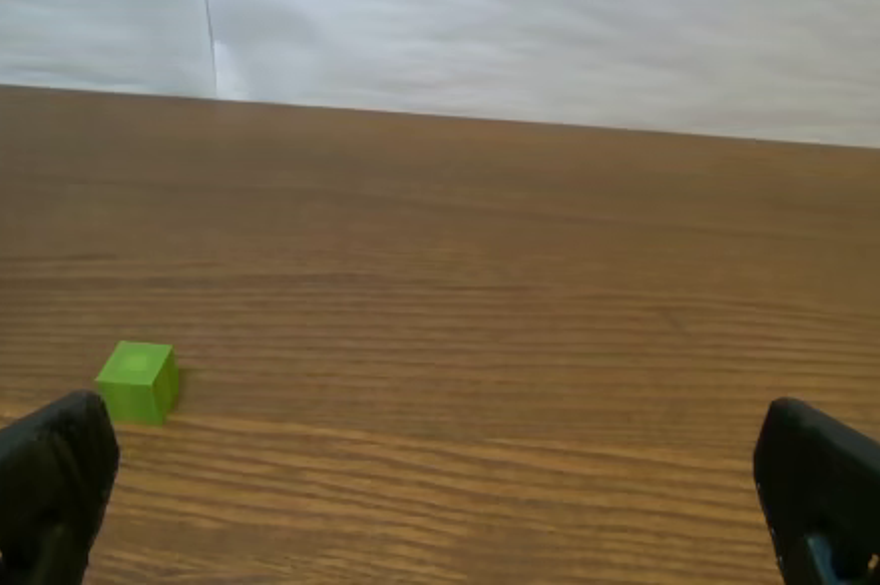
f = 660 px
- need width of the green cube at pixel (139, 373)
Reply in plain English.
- Around 0.036 metres across.
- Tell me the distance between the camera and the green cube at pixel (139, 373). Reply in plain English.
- 0.305 metres or so.
